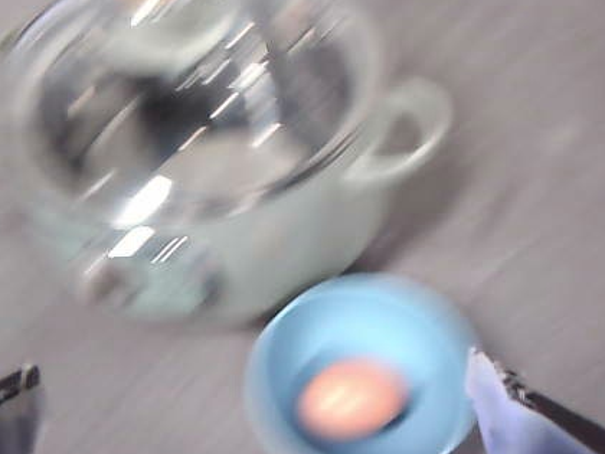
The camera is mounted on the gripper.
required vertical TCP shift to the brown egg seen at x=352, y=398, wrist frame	13.4 cm down
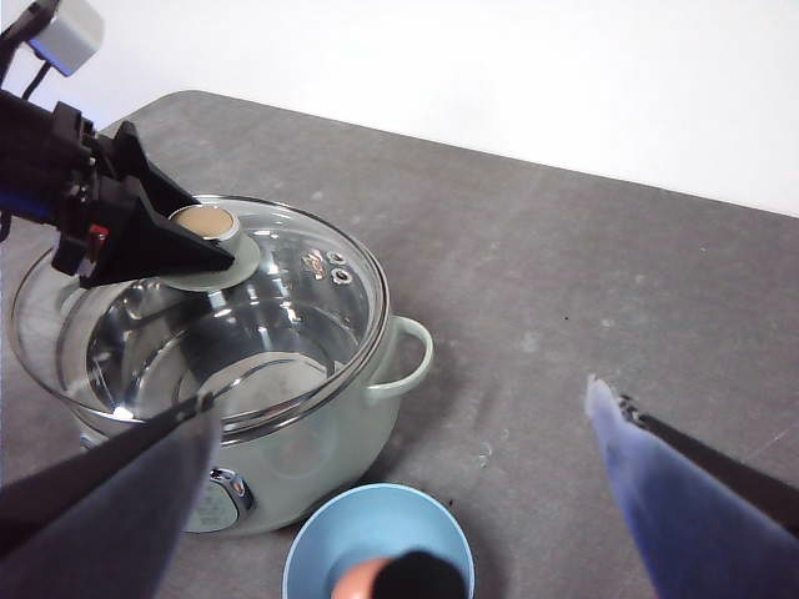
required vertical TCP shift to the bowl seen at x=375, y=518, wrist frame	22.4 cm down
